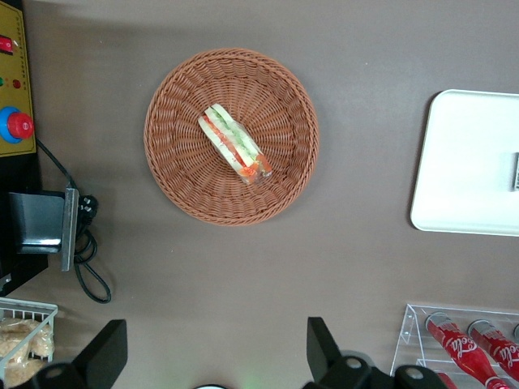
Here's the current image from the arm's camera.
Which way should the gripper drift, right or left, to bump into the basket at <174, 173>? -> Left.
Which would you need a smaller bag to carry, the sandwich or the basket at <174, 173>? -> The sandwich.
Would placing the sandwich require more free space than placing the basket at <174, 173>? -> No.
